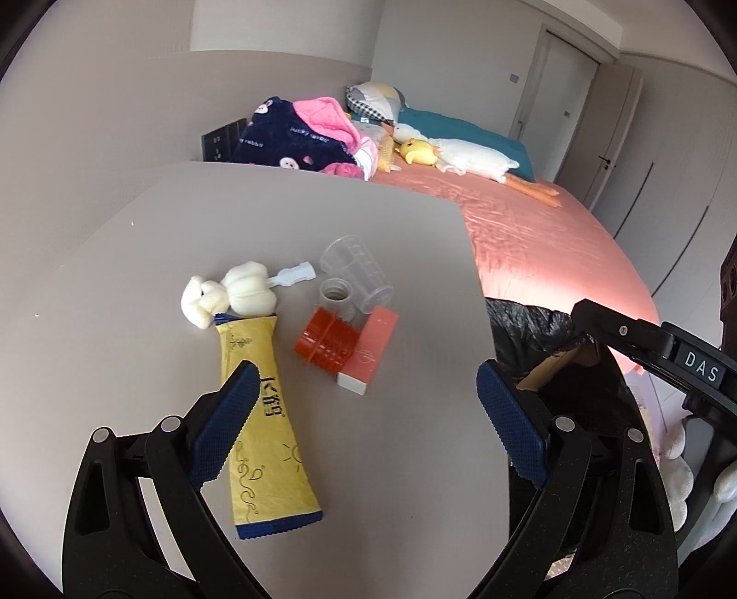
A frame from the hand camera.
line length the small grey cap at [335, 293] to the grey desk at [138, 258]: 22cm
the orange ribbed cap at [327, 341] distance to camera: 17cm
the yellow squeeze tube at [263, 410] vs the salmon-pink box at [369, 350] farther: the salmon-pink box
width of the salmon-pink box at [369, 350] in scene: 2cm
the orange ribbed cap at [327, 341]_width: 3cm
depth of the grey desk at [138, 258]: 23cm
